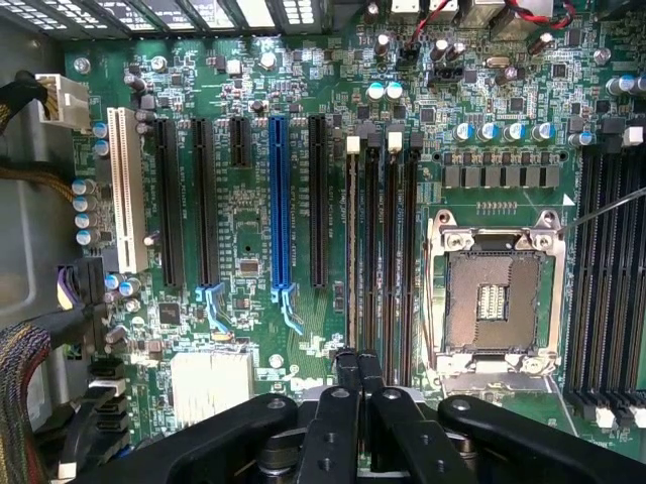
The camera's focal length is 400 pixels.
[request] Is the spot at <443, 222> nearer to the camera than the spot at <576, 451>, or the other way round?
A. the spot at <443, 222>
B. the spot at <576, 451>
[reply] B
[request] please estimate depth for the square metal processor socket seen at <493, 301>
A. 21.8 centimetres
B. 14.3 centimetres
[reply] A
[request] Please determine whether the spot at <480, 460> is closer to the camera than the spot at <184, 155>.
A. Yes
B. No
[reply] A
[request] Guess how far the spot at <534, 140> is from the lens.
A. 38.4 centimetres
B. 20.7 centimetres
C. 71.4 centimetres
D. 11.1 centimetres
[reply] B
[request] Is the camera more than 10 centimetres away from the spot at <543, 410>?
A. Yes
B. No
[reply] A
[request] distance camera the spot at <27, 327>
A. 15.6 centimetres
B. 7.4 centimetres
[reply] A
[request] Tell me how far it is between the spot at <480, 460> and the square metal processor socket seen at <493, 301>.
A. 13.6 centimetres
B. 20.9 centimetres
[reply] A
[request] Any idea how far the spot at <576, 451> is from the spot at <534, 140>?
A. 16.9 centimetres
B. 9.0 centimetres
[reply] A
